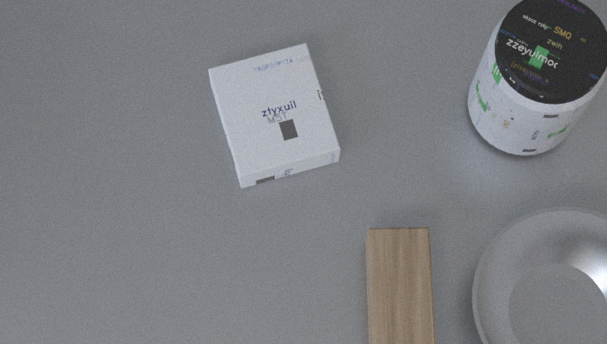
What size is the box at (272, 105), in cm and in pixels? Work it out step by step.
Real size ≈ 8.4 cm
Endpoints: (257, 55), (292, 173)
Size in the image = √((292 - 257)² + (173 - 55)²) = 123 px
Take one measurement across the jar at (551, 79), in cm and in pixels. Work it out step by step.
Real size ≈ 7.3 cm
Endpoints: (484, 52), (593, 97)
Size in the image = √((593 - 484)² + (97 - 52)²) = 118 px
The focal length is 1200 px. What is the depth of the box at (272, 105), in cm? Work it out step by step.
Distance = focal length · real size / size in the image = 1200 · 8.4 / 123 = 82.0 cm
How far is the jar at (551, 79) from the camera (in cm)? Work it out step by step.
Distance = focal length · real size / size in the image = 1200 · 7.3 / 118 = 74.2 cm
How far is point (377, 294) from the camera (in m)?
0.773
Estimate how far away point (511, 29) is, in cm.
74.9
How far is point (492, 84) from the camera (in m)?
0.769
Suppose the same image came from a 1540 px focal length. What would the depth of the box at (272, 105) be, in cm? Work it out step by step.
Distance = focal length · real size / size in the image = 1540 · 8.4 / 123 = 105.2 cm
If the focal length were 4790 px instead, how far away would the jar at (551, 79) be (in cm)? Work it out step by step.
Distance = focal length · real size / size in the image = 4790 · 7.3 / 118 = 296.3 cm
